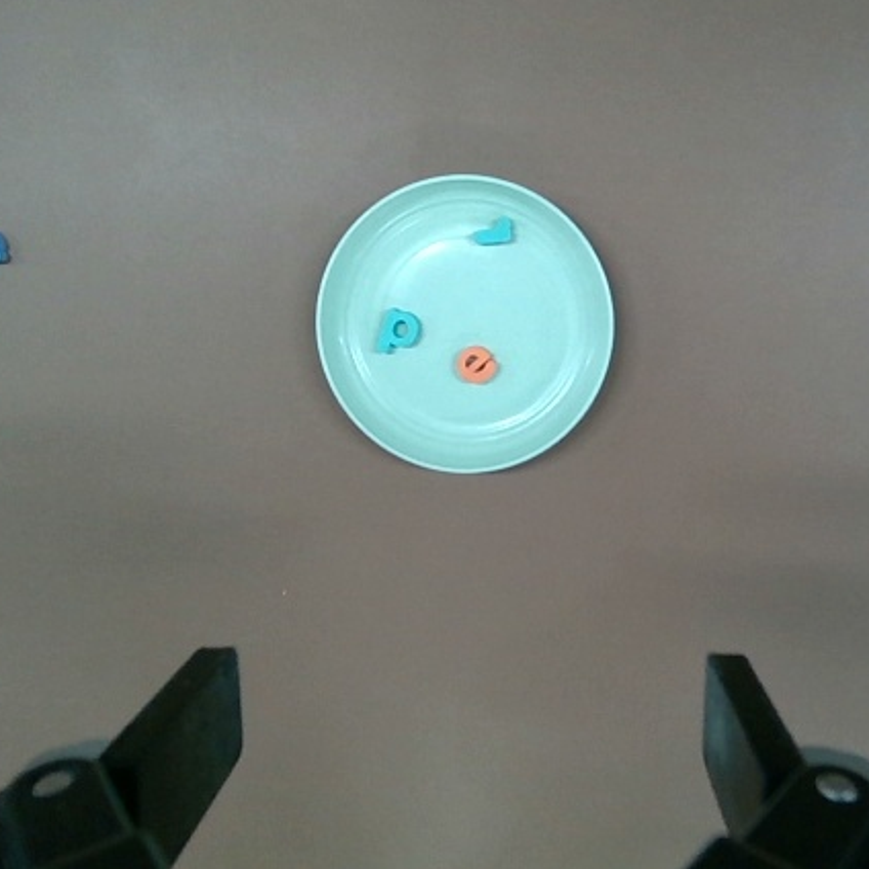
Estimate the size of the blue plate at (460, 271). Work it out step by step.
Real size: about 19.7 cm
Edges: (321, 360), (608, 288)
Size in the image = sqrt((608 - 321)^2 + (360 - 288)^2) = 296 px
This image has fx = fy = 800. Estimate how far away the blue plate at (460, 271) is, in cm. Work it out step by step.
Depth = focal length * real size / size in the image = 800 * 19.7 / 296 = 53.2 cm
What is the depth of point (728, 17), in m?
0.516
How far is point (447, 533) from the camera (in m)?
0.571
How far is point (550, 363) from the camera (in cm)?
54.7
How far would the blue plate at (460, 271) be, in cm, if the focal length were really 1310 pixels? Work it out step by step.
Depth = focal length * real size / size in the image = 1310 * 19.7 / 296 = 87.2 cm
